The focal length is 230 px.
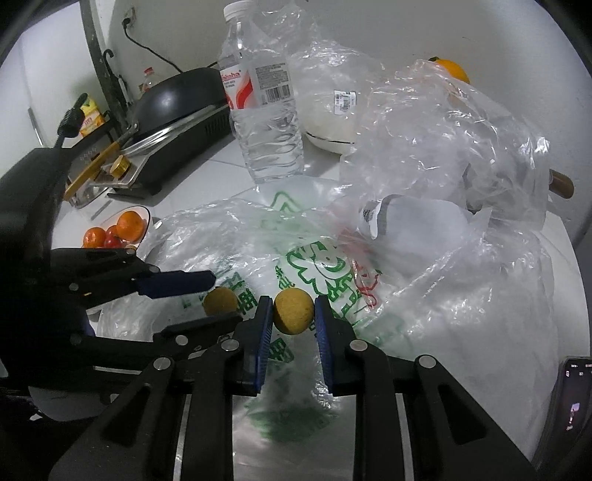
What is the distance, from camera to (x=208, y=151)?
43.6 cm

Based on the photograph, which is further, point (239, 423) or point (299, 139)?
point (299, 139)

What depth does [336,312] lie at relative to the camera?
0.15m

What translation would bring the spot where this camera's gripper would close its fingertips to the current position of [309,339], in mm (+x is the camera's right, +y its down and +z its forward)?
(11, 30, 16)

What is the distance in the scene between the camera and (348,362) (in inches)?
2.94

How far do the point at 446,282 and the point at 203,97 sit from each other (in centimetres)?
51.2

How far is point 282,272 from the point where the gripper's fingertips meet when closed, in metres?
0.06

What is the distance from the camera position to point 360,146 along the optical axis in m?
0.15

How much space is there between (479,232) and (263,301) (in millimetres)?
131

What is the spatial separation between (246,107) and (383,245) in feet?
0.57

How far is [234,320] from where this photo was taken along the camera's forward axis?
144 millimetres

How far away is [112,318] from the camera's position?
0.18 meters

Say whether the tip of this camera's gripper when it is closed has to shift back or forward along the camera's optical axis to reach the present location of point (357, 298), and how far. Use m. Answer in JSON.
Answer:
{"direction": "forward", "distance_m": 0.023}

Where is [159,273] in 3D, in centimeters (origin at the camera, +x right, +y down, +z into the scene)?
(-9.3, 2.2, 13.9)

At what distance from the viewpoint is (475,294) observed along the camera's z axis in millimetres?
111

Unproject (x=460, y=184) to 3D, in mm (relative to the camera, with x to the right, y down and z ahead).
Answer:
(103, -35, 109)

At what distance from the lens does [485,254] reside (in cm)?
10.0

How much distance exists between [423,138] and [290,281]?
0.14m

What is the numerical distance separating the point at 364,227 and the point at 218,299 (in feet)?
0.37

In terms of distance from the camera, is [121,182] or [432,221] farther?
[121,182]

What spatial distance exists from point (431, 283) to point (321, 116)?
0.821ft

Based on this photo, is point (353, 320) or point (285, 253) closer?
point (353, 320)

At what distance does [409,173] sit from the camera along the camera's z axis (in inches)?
4.80

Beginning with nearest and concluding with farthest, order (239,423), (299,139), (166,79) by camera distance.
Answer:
(239,423) → (299,139) → (166,79)

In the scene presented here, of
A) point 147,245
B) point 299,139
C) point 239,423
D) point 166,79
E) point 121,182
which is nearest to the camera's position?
point 239,423

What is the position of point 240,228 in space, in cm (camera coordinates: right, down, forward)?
(-4.7, -1.2, 20.3)

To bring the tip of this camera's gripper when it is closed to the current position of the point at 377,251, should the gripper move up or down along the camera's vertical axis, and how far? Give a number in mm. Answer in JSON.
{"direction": "up", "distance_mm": 31}
